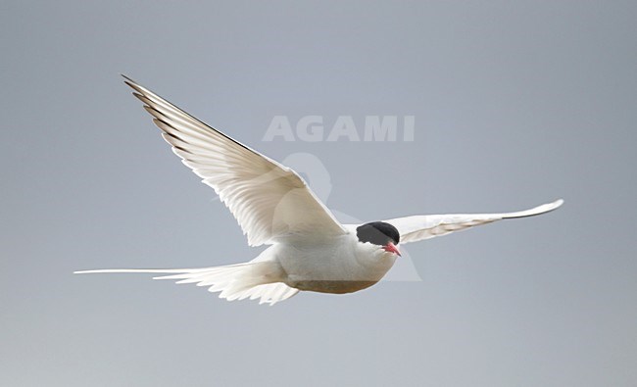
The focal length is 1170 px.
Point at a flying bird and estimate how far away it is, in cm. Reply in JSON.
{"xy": [287, 220], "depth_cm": 149.7}
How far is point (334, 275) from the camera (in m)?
1.456
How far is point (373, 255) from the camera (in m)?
1.420
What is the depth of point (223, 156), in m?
1.450
